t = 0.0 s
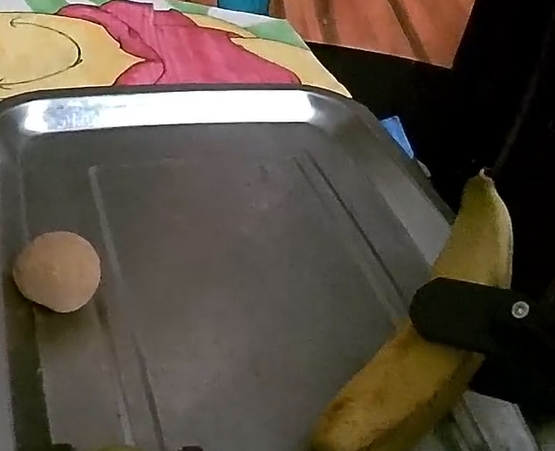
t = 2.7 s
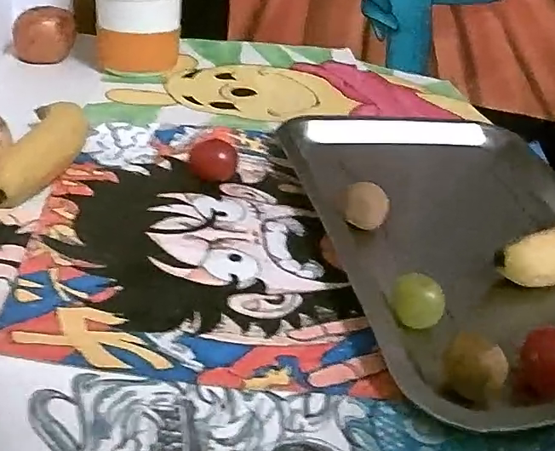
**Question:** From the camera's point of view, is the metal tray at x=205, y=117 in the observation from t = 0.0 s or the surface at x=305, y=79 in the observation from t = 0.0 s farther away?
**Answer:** the surface at x=305, y=79 in the observation from t = 0.0 s

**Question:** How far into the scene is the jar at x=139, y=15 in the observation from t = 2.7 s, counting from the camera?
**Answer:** 55 centimetres

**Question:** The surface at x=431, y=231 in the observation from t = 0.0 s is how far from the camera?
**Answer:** 28 centimetres

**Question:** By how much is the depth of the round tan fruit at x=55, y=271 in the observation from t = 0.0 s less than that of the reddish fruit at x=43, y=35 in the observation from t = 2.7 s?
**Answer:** 38 centimetres

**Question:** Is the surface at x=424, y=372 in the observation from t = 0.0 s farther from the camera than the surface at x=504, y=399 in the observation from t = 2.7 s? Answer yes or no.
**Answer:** no

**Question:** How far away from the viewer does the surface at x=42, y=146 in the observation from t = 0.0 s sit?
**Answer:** 28 centimetres

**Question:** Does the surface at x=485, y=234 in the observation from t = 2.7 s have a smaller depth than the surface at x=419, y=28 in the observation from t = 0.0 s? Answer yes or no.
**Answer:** yes

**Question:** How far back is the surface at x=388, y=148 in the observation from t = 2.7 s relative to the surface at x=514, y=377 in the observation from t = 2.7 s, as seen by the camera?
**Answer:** 20 centimetres

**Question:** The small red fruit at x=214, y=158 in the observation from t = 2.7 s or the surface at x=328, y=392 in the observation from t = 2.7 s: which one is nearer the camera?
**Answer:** the surface at x=328, y=392 in the observation from t = 2.7 s

